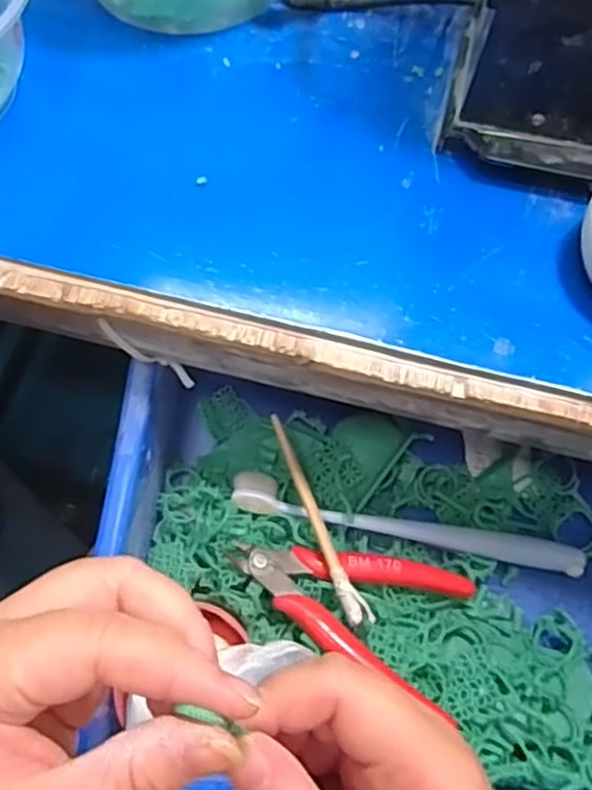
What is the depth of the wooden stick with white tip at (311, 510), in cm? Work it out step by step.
Opposite edges: (270, 420), (368, 625)
Real size parallel to the image plane ≈ 11.2 cm
Size in pixels = sqrt((368 - 270)^2 + (625 - 420)^2) = 227 px
Focal length ≈ 690 px
Depth = focal length * real size / size in pixels = 690 * 11.2 / 227 = 34.0 cm
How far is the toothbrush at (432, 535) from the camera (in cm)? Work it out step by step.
Opposite edges: (233, 488), (584, 568)
Real size parallel to the image plane ≈ 18.8 cm
Size in pixels = sqrt((584 - 233)^2 + (568 - 488)^2) = 360 px
Depth = focal length * real size / size in pixels = 690 * 18.8 / 360 = 36.0 cm
